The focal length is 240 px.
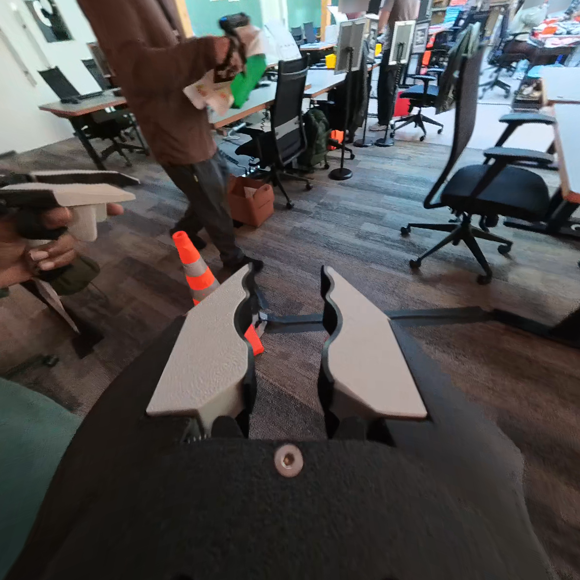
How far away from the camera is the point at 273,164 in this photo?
6.768ft

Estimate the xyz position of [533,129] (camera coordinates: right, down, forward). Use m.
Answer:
(3.146, -2.077, 3.142)

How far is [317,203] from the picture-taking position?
90.26 inches

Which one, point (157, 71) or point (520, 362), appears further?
point (520, 362)

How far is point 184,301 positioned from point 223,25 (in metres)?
1.32

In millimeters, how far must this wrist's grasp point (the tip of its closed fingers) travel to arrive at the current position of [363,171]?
2947

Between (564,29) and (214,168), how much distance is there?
5.46 meters

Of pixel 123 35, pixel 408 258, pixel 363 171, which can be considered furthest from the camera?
pixel 363 171

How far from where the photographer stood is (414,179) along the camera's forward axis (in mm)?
2460

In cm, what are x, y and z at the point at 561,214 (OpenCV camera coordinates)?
(184.1, -51.1, 165.0)

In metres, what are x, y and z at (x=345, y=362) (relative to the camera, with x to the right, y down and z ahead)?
(0.017, 0.022, 0.076)

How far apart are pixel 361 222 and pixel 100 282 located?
80.89 inches

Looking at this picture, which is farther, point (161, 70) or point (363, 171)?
point (363, 171)

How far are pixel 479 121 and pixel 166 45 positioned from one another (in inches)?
171.09

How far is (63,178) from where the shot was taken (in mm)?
273

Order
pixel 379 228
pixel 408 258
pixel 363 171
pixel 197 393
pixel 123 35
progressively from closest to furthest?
pixel 197 393 < pixel 123 35 < pixel 408 258 < pixel 379 228 < pixel 363 171

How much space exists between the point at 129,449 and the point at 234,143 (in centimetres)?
425.3

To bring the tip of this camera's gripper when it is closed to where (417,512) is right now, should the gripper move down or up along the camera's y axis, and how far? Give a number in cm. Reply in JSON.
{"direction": "down", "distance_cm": 5.4}

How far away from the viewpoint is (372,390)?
0.07 meters

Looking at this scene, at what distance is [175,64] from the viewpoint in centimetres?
82.3

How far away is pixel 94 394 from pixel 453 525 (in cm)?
161.3

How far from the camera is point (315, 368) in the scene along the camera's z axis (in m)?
1.22

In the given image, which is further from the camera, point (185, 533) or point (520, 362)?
point (520, 362)

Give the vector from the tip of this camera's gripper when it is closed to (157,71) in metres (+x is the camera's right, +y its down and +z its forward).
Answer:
(-0.457, -0.740, 0.688)

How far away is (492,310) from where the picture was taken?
1361 mm

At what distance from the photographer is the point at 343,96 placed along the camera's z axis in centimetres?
232.8

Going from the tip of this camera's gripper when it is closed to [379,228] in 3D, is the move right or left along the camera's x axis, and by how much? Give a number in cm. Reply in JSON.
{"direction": "right", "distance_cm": 72.4}
